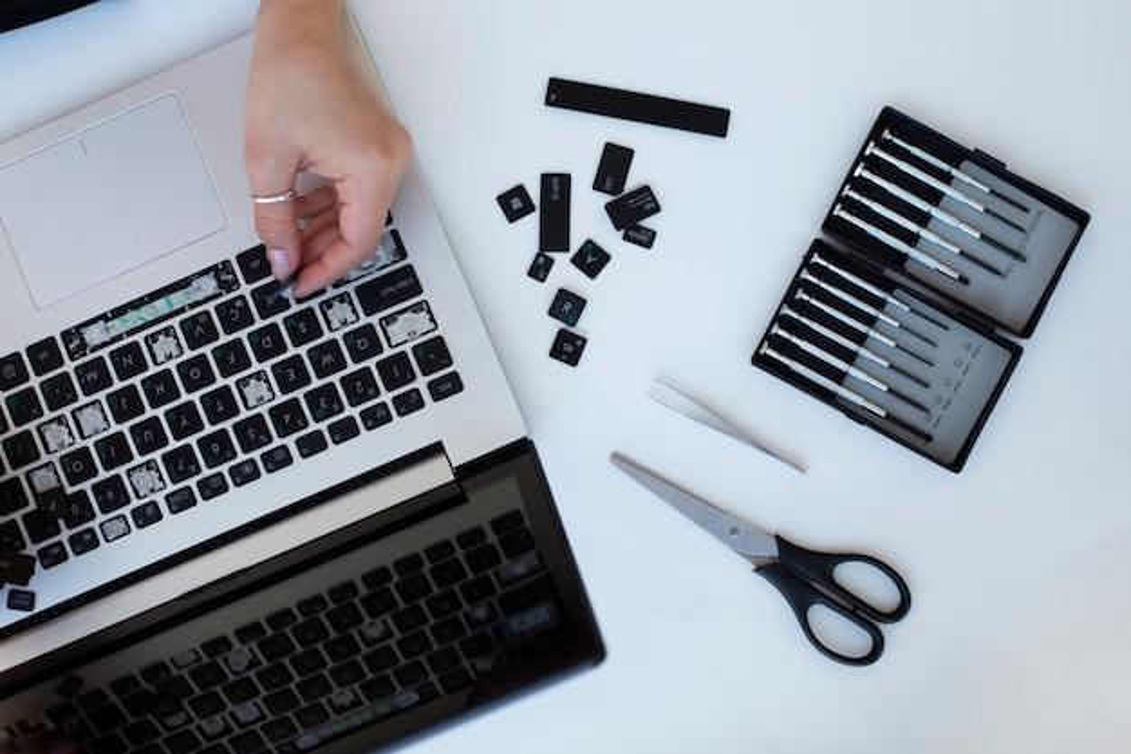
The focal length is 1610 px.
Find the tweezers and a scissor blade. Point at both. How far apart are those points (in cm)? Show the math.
Tweezers: at (710, 418), depth ~ 85.3 cm
Scissor blade: at (703, 514), depth ~ 84.4 cm
Offset across the image ~ 5.0 cm
Depth offset = 85.3 - 84.4 = 0.9 cm
Total distance = sqrt(offset across the image**2 + depth offset**2) = sqrt(5.0**2 + 0.9**2) = 5.1 cm
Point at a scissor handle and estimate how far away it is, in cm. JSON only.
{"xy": [833, 595], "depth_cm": 85.0}
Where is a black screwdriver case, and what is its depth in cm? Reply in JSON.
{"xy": [922, 288], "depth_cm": 85.1}
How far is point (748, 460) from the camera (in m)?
0.852
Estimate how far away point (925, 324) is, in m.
0.843
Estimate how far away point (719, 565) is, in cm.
84.9
